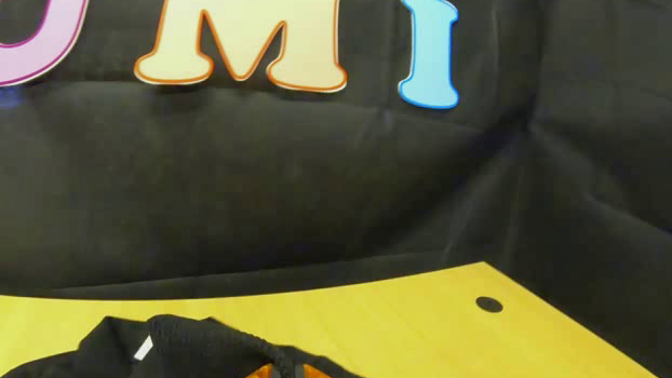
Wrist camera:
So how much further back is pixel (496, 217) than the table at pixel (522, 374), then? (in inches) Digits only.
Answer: 17.0
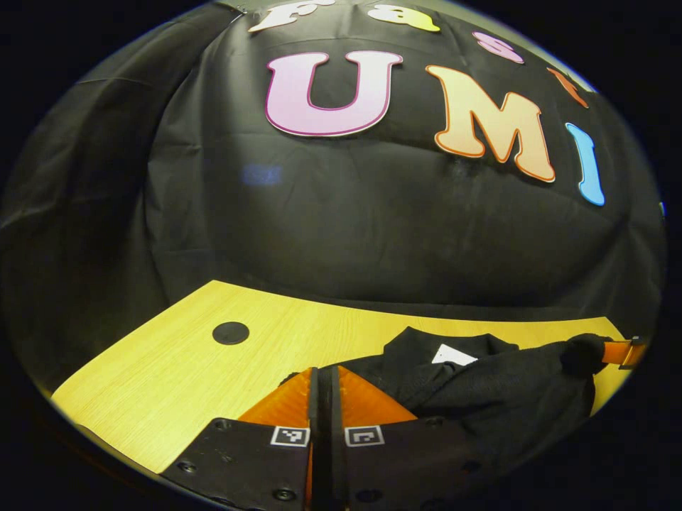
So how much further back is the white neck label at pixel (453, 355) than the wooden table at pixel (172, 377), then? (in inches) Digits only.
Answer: 4.1
